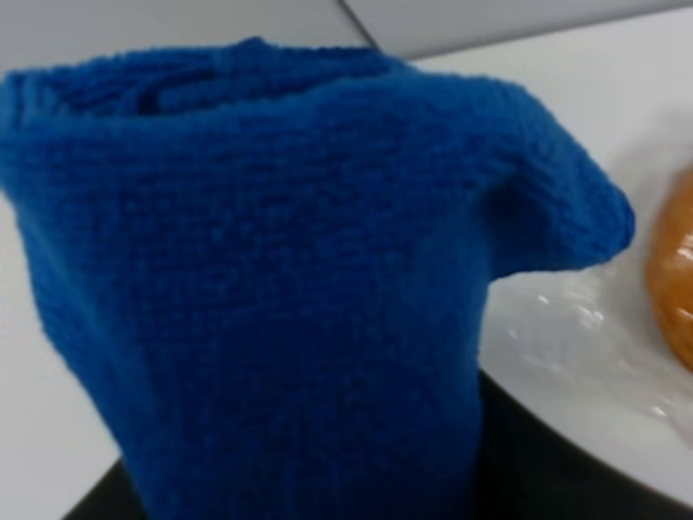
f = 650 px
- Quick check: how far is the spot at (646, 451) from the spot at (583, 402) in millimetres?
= 23
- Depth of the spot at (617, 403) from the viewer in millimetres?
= 208
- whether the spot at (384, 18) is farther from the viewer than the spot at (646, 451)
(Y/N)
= Y.
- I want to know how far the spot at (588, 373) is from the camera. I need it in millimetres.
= 216
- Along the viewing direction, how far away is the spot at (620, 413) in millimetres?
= 207
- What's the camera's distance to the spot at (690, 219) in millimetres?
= 210
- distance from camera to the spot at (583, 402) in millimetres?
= 213
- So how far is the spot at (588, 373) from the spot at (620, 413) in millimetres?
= 16
